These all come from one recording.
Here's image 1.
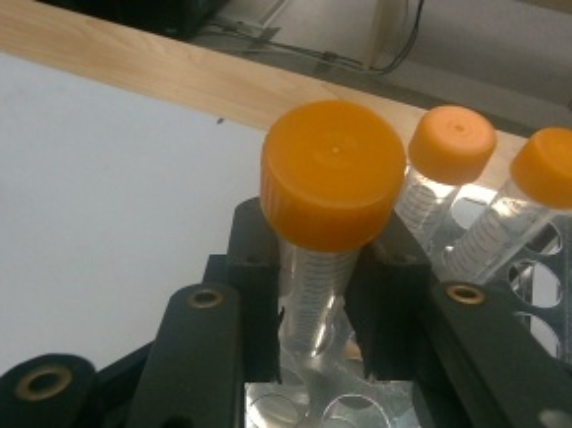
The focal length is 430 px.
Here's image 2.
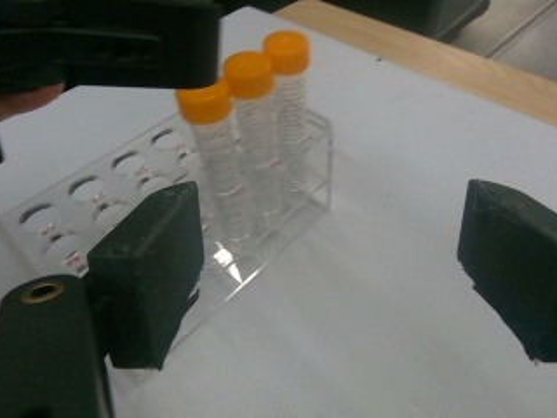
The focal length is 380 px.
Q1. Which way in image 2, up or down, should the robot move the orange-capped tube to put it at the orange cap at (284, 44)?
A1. up

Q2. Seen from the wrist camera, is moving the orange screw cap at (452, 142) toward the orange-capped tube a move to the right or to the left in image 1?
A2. right

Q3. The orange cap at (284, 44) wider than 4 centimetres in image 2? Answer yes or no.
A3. no

